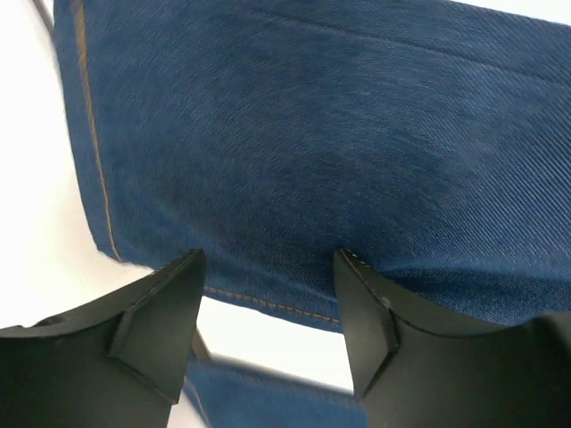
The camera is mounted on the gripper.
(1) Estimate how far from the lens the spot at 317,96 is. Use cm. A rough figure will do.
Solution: Approx. 12 cm.
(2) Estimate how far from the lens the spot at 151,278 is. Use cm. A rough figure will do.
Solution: Approx. 11 cm.
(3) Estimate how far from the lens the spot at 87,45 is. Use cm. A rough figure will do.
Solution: Approx. 15 cm.
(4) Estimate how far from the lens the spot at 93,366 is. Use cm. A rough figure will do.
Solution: Approx. 6 cm.
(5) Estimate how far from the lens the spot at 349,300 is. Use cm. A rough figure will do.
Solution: Approx. 12 cm.
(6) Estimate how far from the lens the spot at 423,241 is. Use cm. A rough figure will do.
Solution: Approx. 13 cm.
